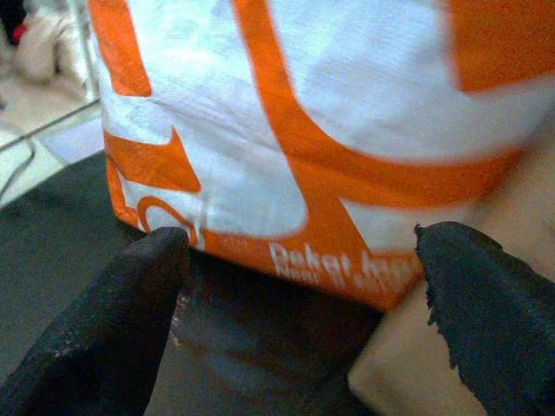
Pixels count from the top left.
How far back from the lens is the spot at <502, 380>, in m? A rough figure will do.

0.07 metres from the camera.

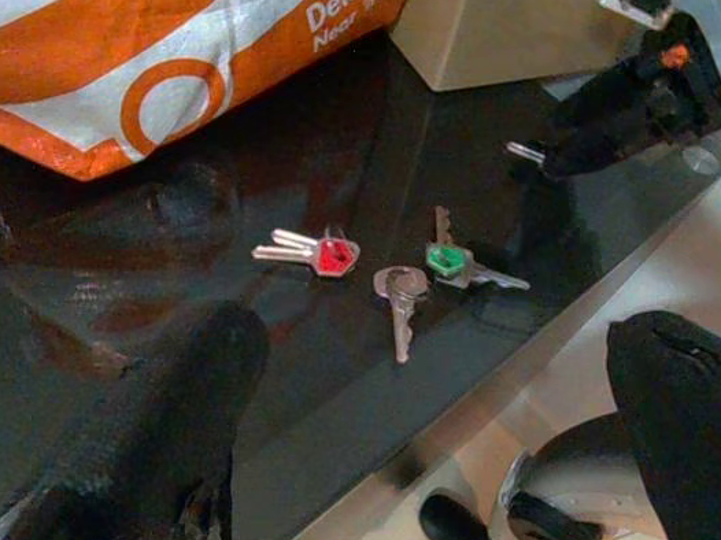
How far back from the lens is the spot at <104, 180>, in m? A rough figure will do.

0.30 metres from the camera.

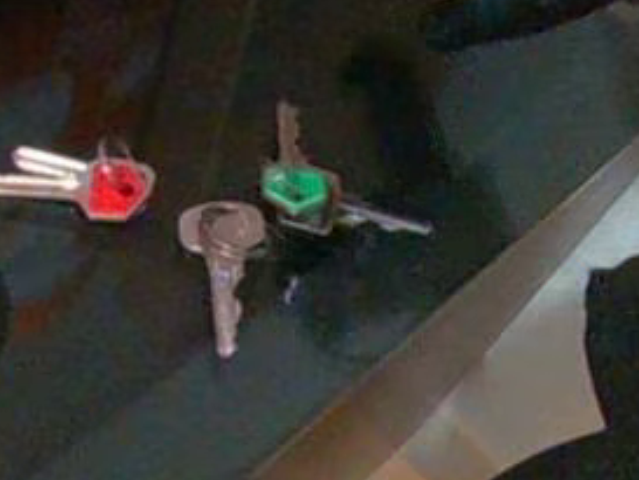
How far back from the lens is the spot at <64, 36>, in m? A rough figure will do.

0.33 metres from the camera.

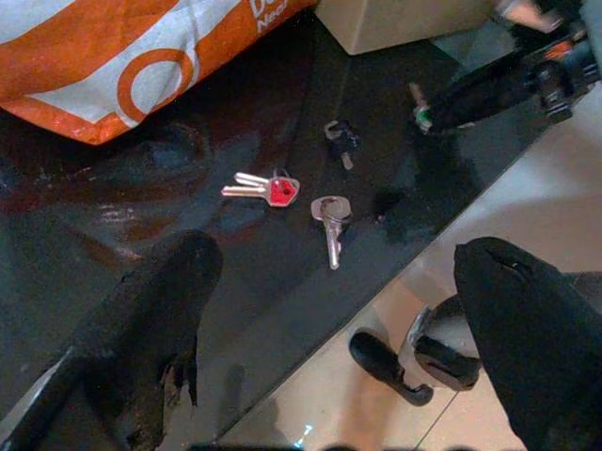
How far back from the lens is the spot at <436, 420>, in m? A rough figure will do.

0.75 metres from the camera.

